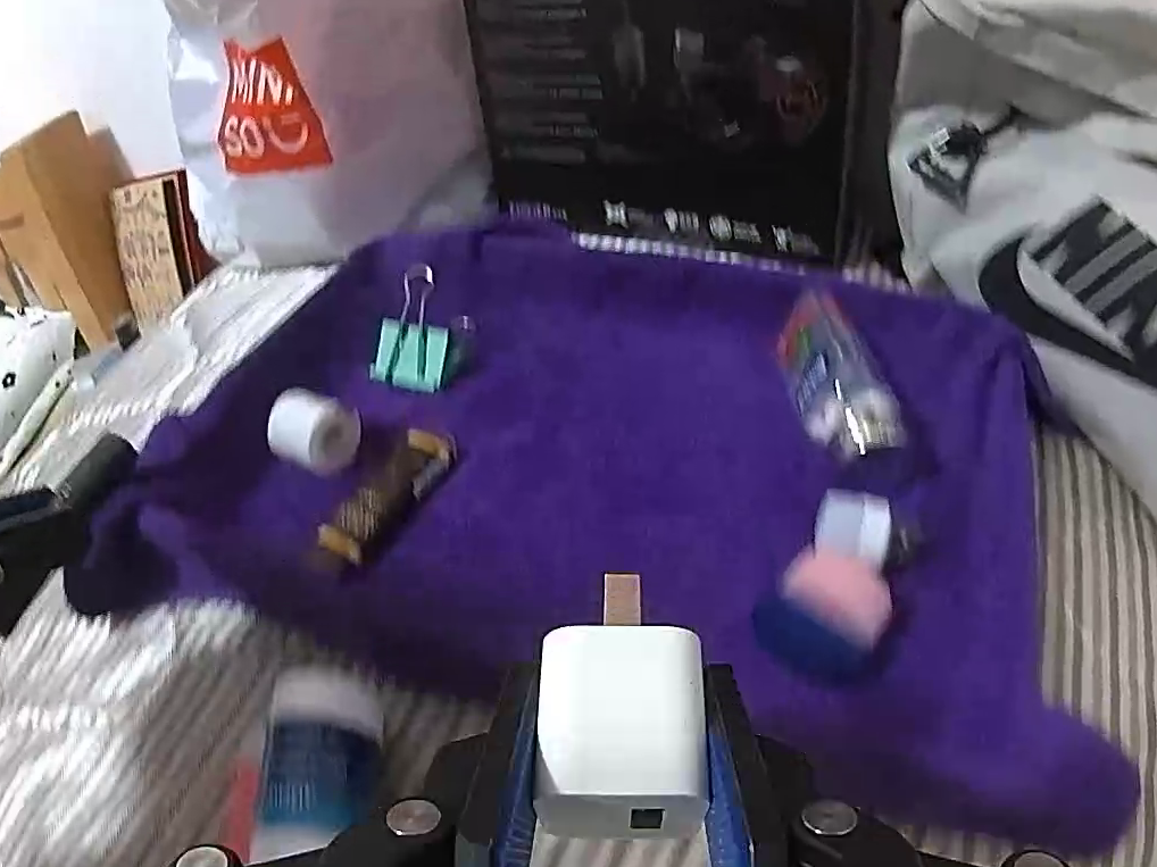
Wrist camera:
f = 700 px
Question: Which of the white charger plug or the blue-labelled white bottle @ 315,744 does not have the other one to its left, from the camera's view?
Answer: the blue-labelled white bottle

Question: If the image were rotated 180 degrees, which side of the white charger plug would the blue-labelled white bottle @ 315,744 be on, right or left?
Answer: right

